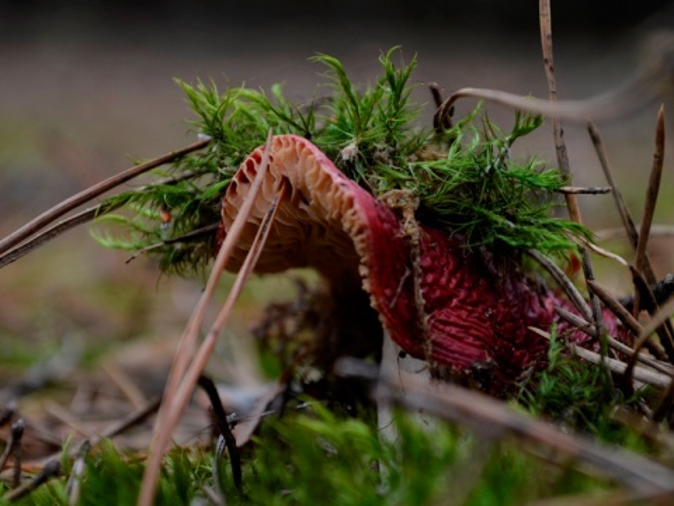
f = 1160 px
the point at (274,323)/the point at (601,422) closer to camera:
The point at (601,422).
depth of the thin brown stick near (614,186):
206 mm.
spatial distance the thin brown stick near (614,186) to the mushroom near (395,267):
46 mm.
